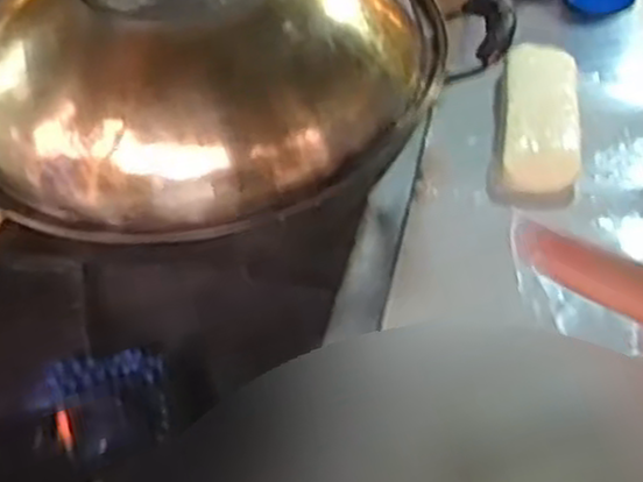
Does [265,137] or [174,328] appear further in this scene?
[174,328]

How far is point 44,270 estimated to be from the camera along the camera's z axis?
2.674ft

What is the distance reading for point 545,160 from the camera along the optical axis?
0.767 metres

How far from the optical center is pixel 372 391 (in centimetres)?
72.6

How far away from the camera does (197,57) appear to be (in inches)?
25.52

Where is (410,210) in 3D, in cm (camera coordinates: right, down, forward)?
(8.1, -2.8, 79.2)

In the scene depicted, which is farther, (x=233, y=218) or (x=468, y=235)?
(x=468, y=235)

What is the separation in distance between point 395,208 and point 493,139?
122 millimetres

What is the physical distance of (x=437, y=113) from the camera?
86.2 cm

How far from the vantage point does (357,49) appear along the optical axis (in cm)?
64.0

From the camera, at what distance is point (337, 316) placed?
747mm

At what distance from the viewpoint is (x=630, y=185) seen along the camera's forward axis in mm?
779

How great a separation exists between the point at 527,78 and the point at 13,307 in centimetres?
49.7

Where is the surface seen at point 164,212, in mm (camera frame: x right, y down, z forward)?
(-106, -22, 640)

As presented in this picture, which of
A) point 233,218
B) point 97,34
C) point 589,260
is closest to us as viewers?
point 589,260

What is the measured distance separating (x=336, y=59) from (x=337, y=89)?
22 mm

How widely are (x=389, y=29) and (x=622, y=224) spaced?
269 mm

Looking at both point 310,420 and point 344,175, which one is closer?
point 344,175

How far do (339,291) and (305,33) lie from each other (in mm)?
234

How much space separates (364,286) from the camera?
2.457 ft

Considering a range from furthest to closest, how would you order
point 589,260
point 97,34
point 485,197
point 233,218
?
1. point 485,197
2. point 97,34
3. point 233,218
4. point 589,260

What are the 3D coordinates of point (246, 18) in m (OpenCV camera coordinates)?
(-0.053, -0.161, 0.640)

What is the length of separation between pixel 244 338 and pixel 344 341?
0.094 meters
